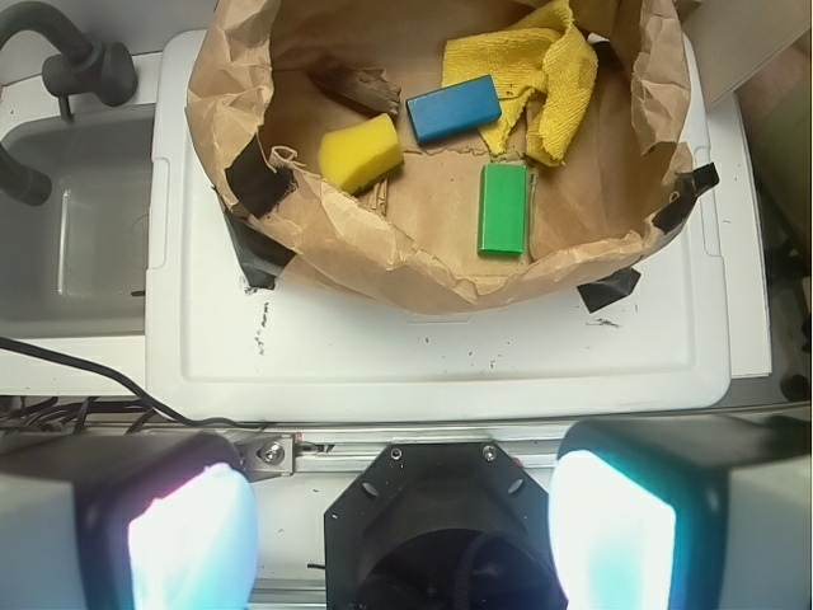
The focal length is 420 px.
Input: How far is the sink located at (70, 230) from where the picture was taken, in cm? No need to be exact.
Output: The camera sees the sink located at (70, 230) at a depth of 31 centimetres.
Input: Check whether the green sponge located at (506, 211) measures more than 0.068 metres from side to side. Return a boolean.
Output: false
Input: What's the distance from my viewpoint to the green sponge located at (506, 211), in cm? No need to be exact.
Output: The green sponge located at (506, 211) lies at roughly 28 centimetres from the camera.
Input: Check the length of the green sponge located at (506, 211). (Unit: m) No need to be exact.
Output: Taking its longest dimension, the green sponge located at (506, 211) measures about 0.06 metres.
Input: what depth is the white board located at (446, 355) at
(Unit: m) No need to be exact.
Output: The white board located at (446, 355) appears at a camera distance of 0.29 metres.
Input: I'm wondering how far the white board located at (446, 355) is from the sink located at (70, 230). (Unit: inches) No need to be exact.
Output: The distance separating the sink located at (70, 230) and the white board located at (446, 355) is roughly 12 inches.
